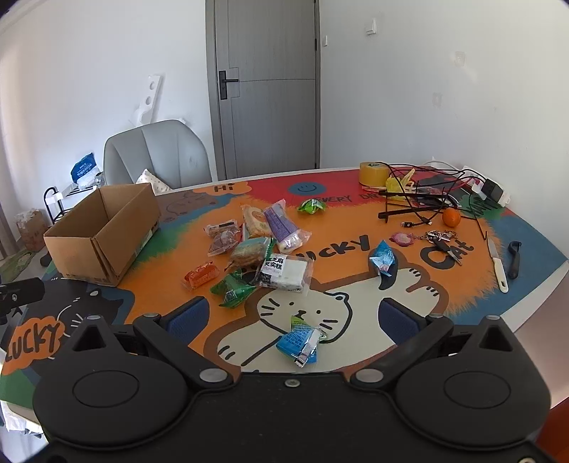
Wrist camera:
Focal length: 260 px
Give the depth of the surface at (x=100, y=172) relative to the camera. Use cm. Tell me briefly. Depth: 157.3 cm.
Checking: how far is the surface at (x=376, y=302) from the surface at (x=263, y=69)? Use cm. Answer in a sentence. The distance is about 193.5 cm.
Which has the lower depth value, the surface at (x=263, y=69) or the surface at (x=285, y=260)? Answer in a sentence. The surface at (x=285, y=260) is in front.
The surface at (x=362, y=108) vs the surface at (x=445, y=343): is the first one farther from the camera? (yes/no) yes
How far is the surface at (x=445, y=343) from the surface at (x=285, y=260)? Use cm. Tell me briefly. Approximately 30.2 cm.
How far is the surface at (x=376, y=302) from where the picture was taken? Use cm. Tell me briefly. Looks like 33.5 cm.
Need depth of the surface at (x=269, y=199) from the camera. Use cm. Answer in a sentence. It's roughly 60.4 cm from the lens.
